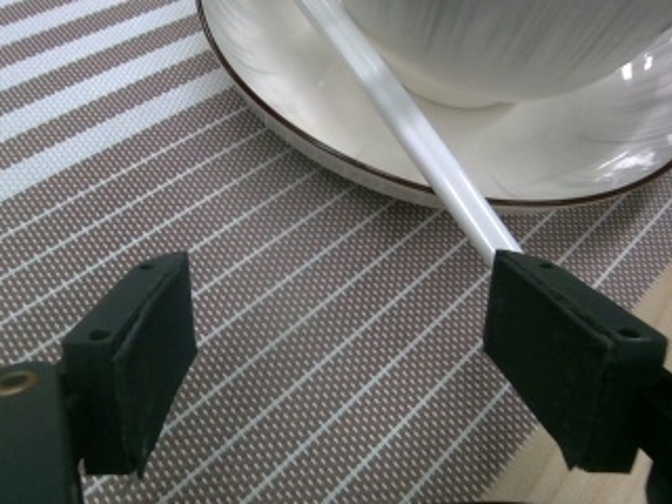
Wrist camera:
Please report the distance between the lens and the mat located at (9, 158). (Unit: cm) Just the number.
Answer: 14
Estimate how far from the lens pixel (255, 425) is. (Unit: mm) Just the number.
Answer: 116
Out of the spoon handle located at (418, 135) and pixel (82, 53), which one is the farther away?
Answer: pixel (82, 53)
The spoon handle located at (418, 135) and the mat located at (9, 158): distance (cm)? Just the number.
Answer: 13
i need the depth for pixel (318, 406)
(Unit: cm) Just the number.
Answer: 12
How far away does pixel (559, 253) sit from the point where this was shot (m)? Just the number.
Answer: 0.16
